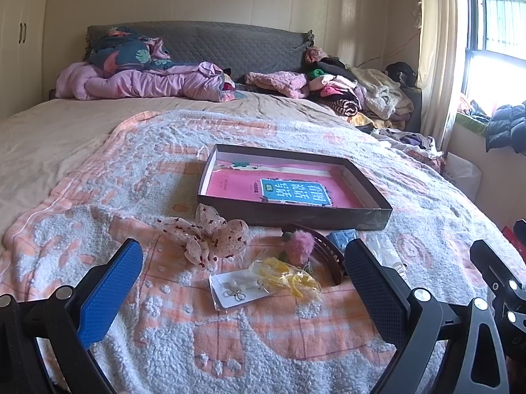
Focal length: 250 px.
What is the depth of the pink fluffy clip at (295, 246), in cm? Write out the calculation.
True size: about 3.2 cm
Edges: (285, 242), (311, 253)
Size in the image = sqrt((311 - 285)^2 + (253 - 242)^2) = 28 px
Distance = focal length * true size / size in the image = 250 * 3.2 / 28 = 28.6 cm
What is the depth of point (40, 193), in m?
0.335
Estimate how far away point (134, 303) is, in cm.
19.6
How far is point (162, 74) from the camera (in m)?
1.347
